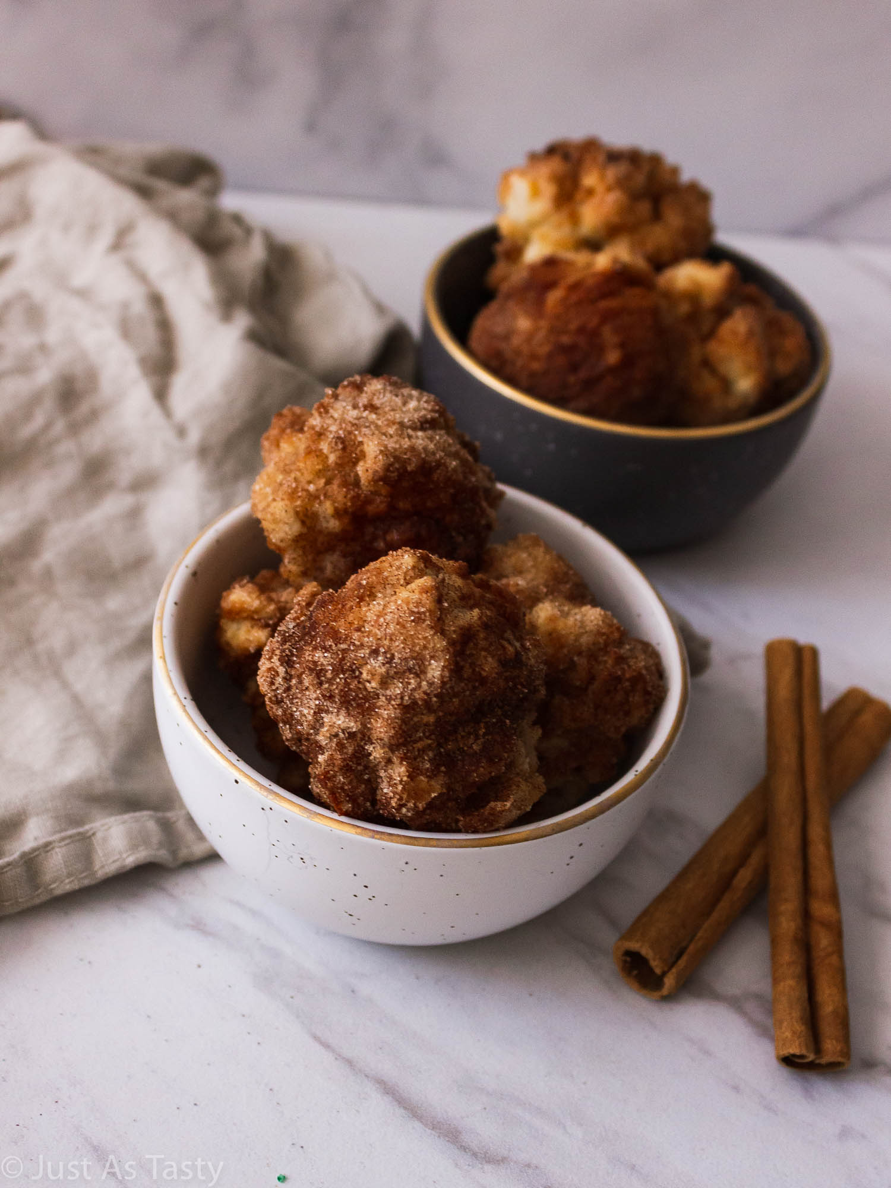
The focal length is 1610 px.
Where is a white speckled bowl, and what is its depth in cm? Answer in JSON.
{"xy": [367, 853], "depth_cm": 31.0}
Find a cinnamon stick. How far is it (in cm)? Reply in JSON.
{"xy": [801, 871], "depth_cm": 37.4}
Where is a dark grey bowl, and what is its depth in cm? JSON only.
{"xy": [608, 451], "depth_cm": 42.4}
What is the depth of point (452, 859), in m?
0.310
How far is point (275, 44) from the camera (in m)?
0.584
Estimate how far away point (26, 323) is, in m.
0.447
